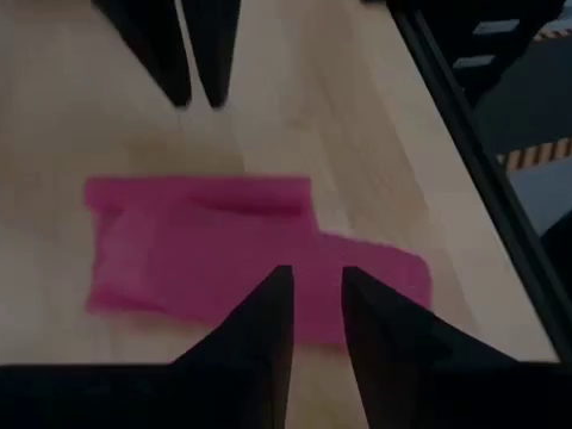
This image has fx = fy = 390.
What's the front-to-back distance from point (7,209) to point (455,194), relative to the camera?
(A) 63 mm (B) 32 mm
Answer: B
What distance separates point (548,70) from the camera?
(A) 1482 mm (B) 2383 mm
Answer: A
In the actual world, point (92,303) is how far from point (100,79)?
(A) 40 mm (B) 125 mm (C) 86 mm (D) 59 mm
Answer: B
